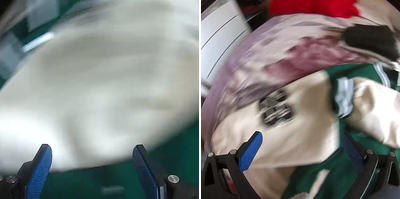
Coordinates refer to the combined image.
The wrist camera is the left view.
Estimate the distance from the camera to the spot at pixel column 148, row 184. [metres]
It's about 0.076 m away.

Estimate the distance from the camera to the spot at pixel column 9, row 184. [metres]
It's about 0.061 m away.

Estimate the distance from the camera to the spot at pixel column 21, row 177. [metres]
It's about 0.070 m away.

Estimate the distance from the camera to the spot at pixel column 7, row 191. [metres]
It's about 0.056 m away.

